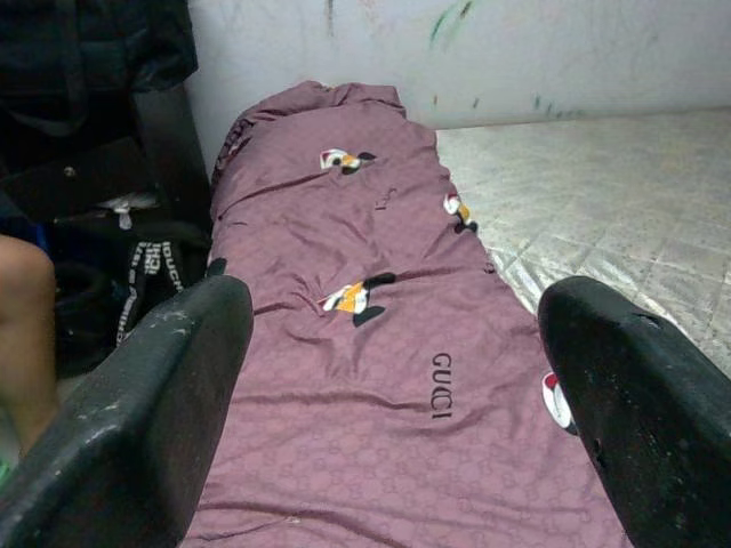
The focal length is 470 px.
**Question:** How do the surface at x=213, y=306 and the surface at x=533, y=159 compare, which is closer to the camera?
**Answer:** the surface at x=213, y=306

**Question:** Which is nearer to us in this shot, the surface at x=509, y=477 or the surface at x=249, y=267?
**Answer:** the surface at x=509, y=477

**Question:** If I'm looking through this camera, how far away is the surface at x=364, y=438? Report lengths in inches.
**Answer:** 19.1 inches

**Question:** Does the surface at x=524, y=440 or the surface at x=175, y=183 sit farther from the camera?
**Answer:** the surface at x=175, y=183

